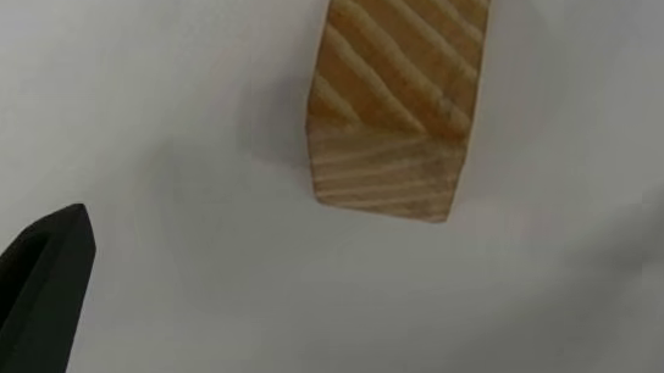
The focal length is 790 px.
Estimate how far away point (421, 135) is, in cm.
12.1
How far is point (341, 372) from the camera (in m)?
0.170
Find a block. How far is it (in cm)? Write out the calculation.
Pixel: (397, 71)
Edges: (317, 63), (477, 88)
Size in pixels = √((477 − 317)² + (88 − 63)²) = 162 px
Real size ≈ 2.5 cm
Depth = focal length × real size / size in pixels = 790 × 2.5 / 162 = 12.2 cm
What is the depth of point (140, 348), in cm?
17.5
